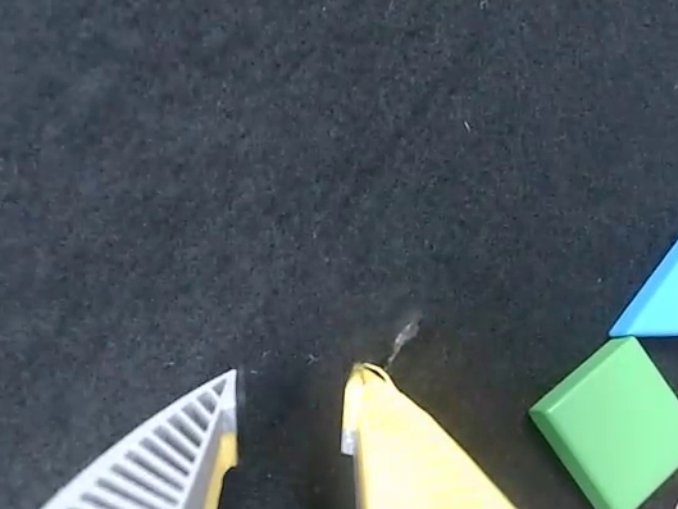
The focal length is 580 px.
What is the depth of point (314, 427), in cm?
14.4
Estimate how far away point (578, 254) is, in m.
0.163
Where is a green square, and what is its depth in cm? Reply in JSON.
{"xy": [618, 428], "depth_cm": 15.0}
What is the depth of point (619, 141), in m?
0.171
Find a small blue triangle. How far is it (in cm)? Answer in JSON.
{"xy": [661, 310], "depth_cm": 15.8}
